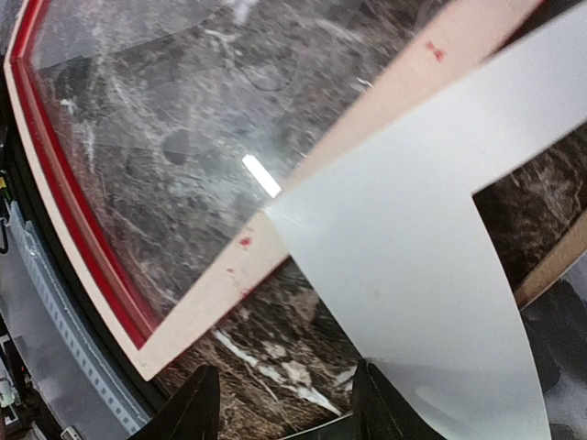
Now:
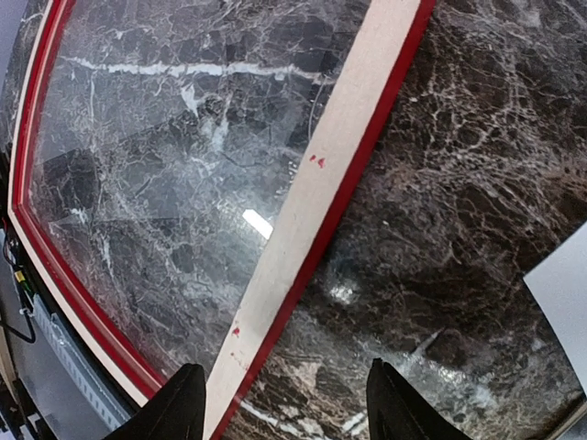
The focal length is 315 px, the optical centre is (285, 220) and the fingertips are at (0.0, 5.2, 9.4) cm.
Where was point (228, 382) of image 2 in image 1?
[213, 305]
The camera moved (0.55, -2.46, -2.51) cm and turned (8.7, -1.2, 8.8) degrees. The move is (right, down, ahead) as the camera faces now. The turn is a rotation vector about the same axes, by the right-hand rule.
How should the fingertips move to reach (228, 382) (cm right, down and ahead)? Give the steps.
In image 1: (213, 305)
Lens distortion: too large to triangulate
Estimated depth ≈ 13.4 cm
Right of the camera ≈ -2.7 cm
Down from the camera ≈ 7.7 cm
Offset = (right, down, depth) − fingertips = (-2.7, 7.7, 13.4) − (0.0, 5.2, 9.4) = (-2.7, 2.5, 4.0) cm
If I closed now, would that point be between the fingertips? no
